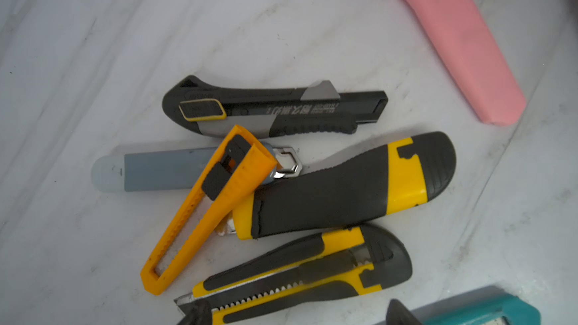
[request] Turn the picture a full 360 degrees. Is the orange cutter at pixel x=242, y=163 now to the left or right of the yellow-and-black cutter at pixel x=344, y=263?
[reply] left
[request] If I nudge the orange cutter at pixel x=242, y=163 closer to the yellow-and-black cutter at pixel x=344, y=263, which way does it travel in the photo, right or left?
[reply] right
[request] Scanning the photo from top to bottom, which of the yellow-and-black cutter at pixel x=344, y=263 or the orange cutter at pixel x=242, y=163 would you reach last?
[reply] the yellow-and-black cutter
